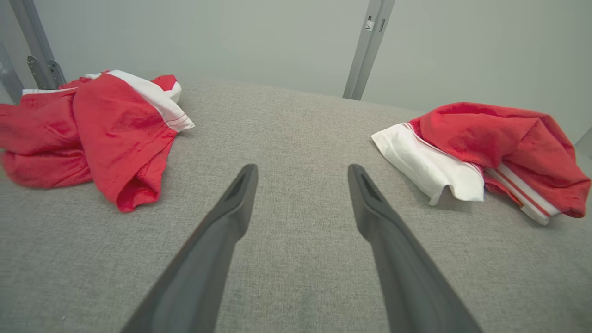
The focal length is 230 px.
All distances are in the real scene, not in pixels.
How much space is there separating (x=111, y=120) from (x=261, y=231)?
17.3 cm

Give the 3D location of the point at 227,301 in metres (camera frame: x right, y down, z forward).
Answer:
(-0.046, 0.096, 0.149)

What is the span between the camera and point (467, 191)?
225 millimetres

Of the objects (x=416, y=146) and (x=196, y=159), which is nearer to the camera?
(x=196, y=159)

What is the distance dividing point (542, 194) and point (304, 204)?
0.258 m

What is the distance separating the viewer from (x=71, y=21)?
2.081ft

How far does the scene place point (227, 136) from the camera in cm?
27.5

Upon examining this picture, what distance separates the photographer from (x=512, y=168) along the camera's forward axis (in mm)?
248

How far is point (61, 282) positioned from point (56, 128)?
135 millimetres

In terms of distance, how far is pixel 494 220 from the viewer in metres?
0.234

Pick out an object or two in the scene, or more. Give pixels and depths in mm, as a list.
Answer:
- garment (485, 134): 240 mm

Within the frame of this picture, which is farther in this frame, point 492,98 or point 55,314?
point 492,98

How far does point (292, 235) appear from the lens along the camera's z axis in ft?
0.618

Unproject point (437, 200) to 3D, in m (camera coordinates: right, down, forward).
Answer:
(0.145, 0.043, 0.228)

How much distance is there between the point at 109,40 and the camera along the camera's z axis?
0.672m

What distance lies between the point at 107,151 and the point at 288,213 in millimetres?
166

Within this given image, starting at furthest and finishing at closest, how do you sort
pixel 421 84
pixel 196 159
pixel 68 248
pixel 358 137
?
pixel 421 84 > pixel 358 137 > pixel 196 159 > pixel 68 248

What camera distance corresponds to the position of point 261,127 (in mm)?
301
